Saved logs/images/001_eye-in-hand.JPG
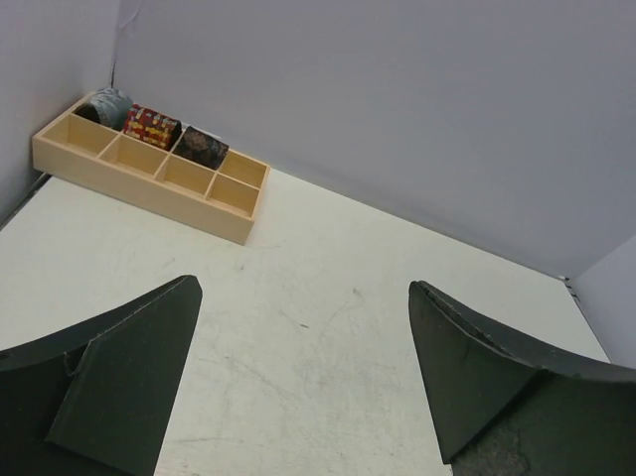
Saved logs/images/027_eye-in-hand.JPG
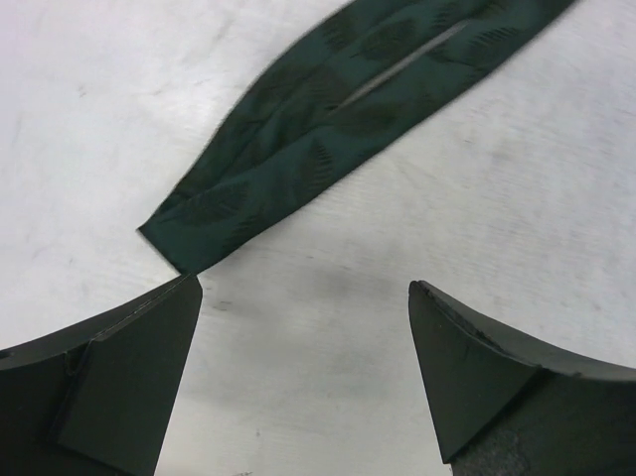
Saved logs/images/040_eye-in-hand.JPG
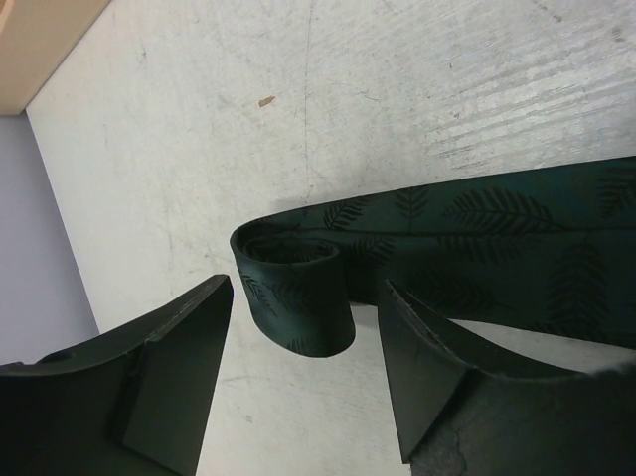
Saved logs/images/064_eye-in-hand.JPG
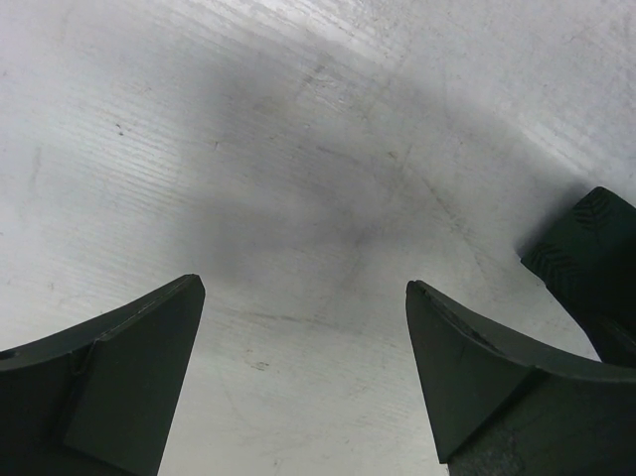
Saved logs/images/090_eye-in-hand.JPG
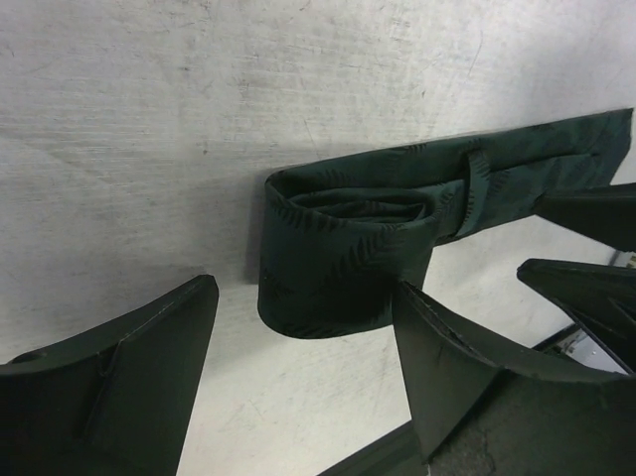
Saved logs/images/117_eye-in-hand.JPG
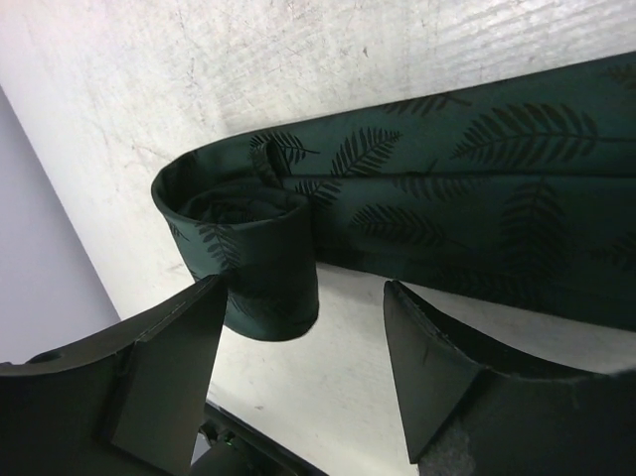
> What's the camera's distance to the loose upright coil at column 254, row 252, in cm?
13.9 cm or so.
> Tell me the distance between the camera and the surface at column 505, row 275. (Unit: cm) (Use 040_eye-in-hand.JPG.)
Maybe 13.7 cm.
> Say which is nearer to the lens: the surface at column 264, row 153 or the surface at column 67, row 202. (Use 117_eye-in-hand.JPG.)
The surface at column 264, row 153 is closer.
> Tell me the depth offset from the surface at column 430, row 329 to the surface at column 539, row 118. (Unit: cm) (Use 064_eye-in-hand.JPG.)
Roughly 5.5 cm.
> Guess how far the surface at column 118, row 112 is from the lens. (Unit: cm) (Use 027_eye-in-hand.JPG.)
It's 20.7 cm away.
